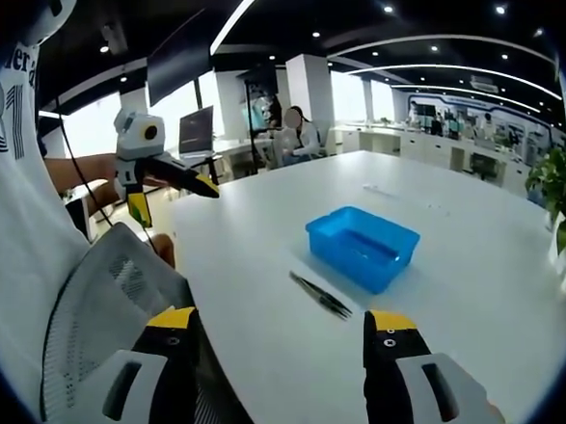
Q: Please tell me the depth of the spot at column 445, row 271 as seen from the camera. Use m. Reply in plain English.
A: Looking through the camera, the spot at column 445, row 271 is about 0.254 m away.
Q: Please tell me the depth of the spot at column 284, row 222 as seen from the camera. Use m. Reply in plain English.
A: Looking through the camera, the spot at column 284, row 222 is about 0.480 m away.
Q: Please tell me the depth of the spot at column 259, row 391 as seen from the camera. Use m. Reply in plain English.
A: Looking through the camera, the spot at column 259, row 391 is about 0.148 m away.
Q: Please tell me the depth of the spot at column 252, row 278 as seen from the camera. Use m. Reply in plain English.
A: Looking through the camera, the spot at column 252, row 278 is about 0.317 m away.
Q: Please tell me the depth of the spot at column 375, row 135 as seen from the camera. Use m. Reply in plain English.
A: Looking through the camera, the spot at column 375, row 135 is about 2.941 m away.
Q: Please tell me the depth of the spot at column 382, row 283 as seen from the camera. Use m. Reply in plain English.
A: Looking through the camera, the spot at column 382, row 283 is about 0.240 m away.
